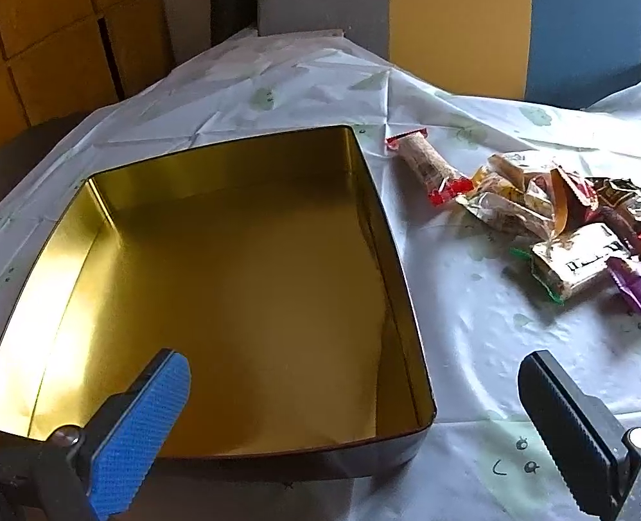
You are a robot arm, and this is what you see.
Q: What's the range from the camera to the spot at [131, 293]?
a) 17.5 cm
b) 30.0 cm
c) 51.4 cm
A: b)
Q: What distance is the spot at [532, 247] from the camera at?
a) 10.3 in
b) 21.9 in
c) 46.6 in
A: a)
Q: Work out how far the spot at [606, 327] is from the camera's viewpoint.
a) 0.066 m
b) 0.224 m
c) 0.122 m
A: b)
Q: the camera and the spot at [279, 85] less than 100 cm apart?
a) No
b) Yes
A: b)
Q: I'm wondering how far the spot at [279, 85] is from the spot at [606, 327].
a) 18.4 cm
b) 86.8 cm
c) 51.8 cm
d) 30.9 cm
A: c)
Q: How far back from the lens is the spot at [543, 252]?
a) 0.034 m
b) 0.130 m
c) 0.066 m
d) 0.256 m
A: d)
